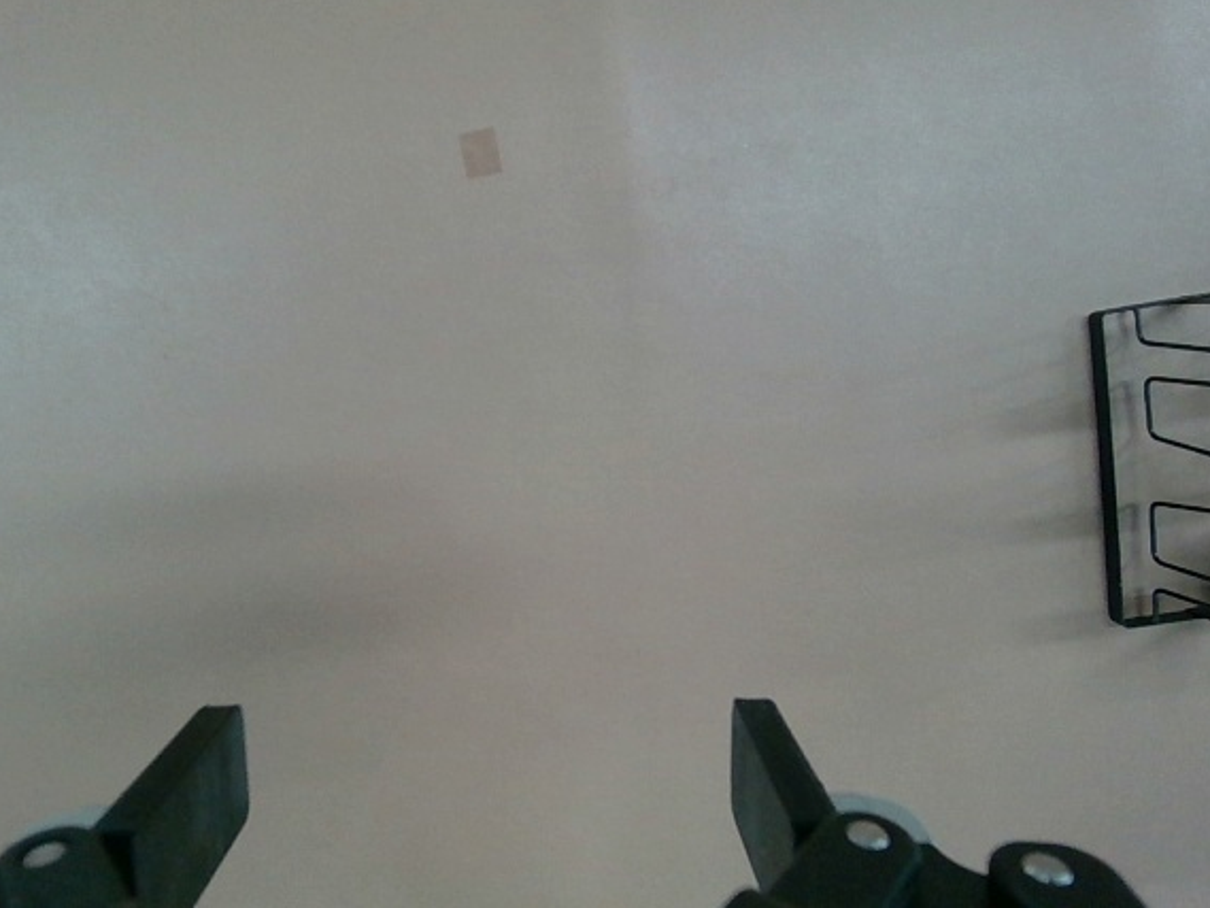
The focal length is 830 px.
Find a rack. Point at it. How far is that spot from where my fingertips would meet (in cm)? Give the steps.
Where the fingertips would meet: pixel (492, 718), depth ~ 16.4 cm
Rack: pixel (1153, 464), depth ~ 57.6 cm
Forward = object depth - fingertip depth = 57.6 - 16.4 = 41.2 cm
Right of the fingertips ~ 44.0 cm
Down from the fingertips ~ -2.2 cm
Total distance = sqrt(forward**2 + right**2 + down**2) = sqrt(41.2**2 + 44.0**2 + (-2.2)**2) = 60.3 cm
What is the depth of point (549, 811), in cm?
59.8
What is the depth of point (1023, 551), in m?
0.583
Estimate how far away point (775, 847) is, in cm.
12.3
